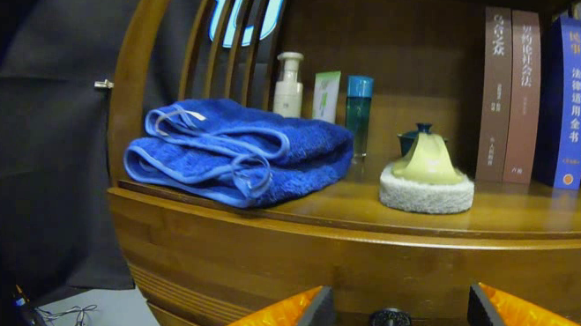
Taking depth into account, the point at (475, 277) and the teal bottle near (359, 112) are 32.2 cm apart.
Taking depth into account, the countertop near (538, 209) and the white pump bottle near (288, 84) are 37.9 cm apart.
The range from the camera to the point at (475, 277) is 12.2 cm.
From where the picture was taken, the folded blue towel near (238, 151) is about 20.8 cm away.
